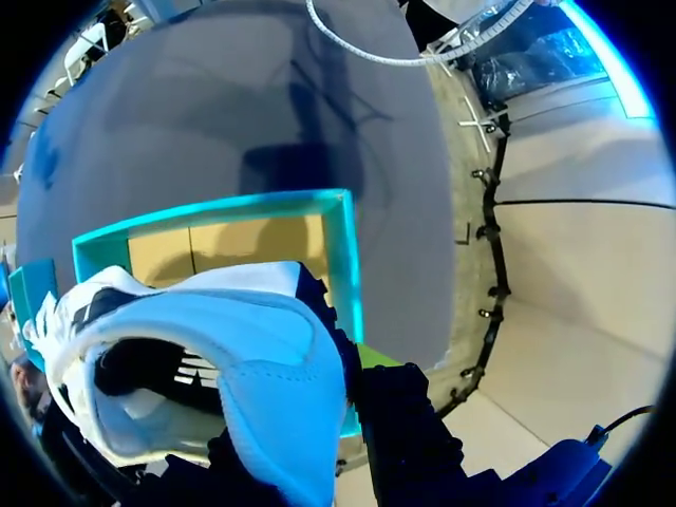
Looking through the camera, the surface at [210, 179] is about 29.0 cm away.
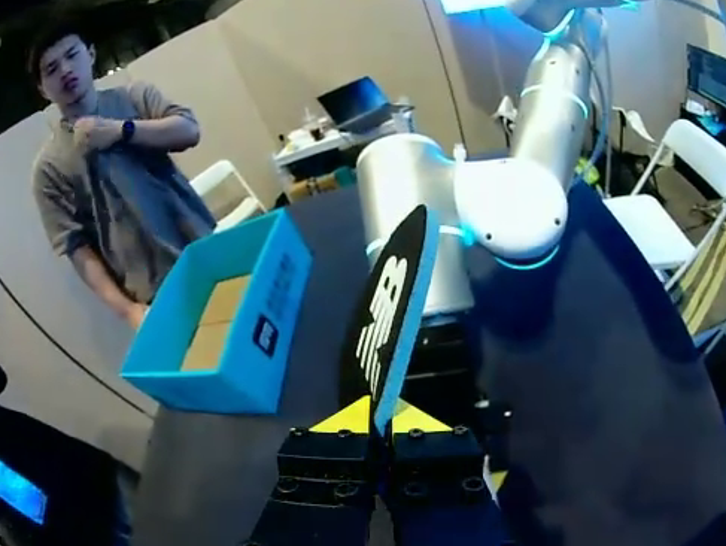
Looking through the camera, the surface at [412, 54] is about 163.7 cm away.
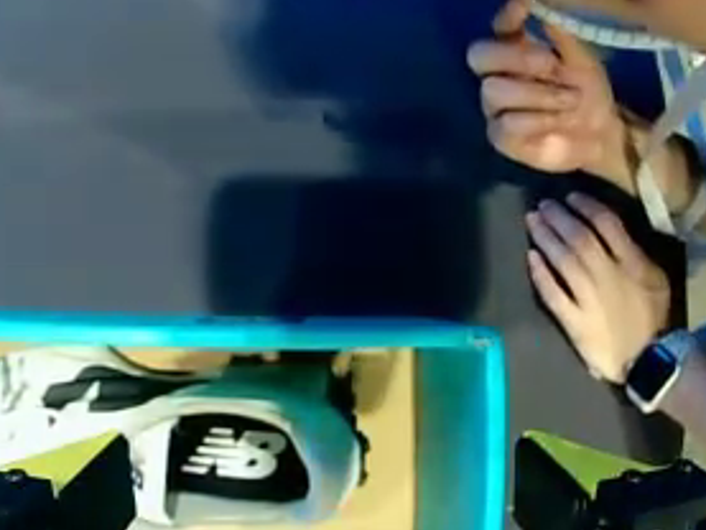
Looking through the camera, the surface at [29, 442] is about 25.0 cm away.
